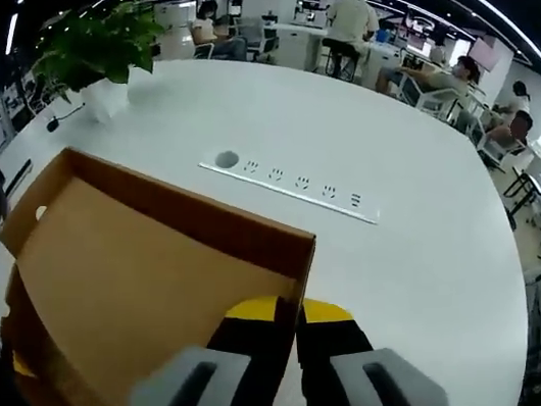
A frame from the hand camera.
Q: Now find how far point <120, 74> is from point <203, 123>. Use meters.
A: Close to 0.271 m.
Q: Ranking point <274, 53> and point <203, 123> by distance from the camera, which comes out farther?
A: The more distant is point <274, 53>.
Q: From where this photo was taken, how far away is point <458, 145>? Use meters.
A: Approximately 0.490 m.
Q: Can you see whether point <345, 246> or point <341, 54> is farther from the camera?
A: Point <341, 54> is more distant.
